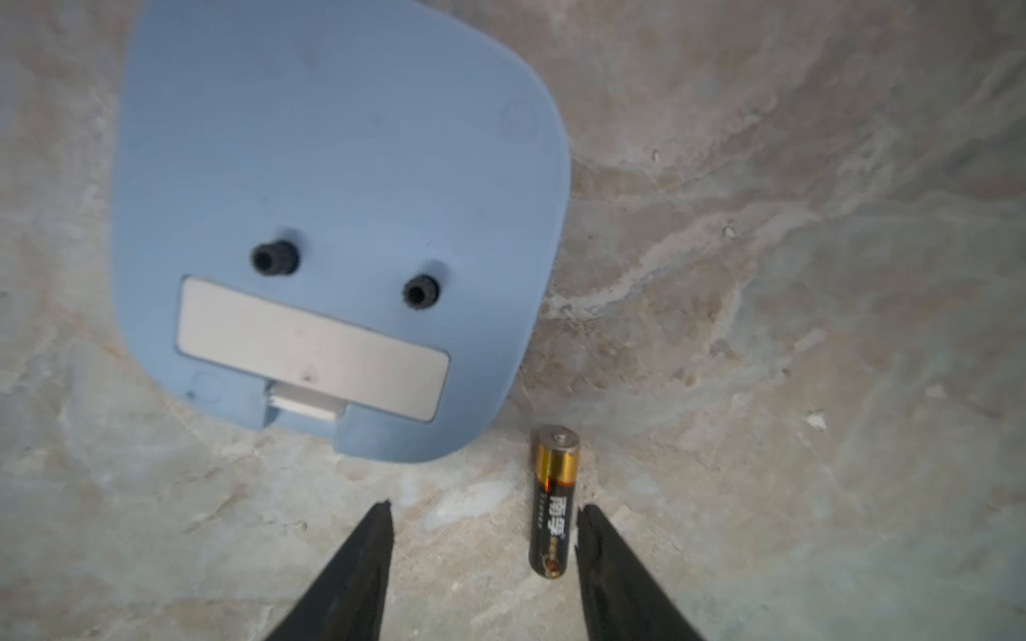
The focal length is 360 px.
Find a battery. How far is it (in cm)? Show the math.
Position in the image: (557, 452)
Opposite edges: (544, 576), (560, 425)
Size in the image = √((560 - 544)² + (576 - 425)²) = 152 px
Physical size ≈ 5.1 cm
Distance from the camera = focal length · physical size / size in the image = 360 · 5.1 / 152 = 12.1 cm
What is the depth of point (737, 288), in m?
0.120
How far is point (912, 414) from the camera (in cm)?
13.3
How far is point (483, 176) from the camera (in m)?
0.074
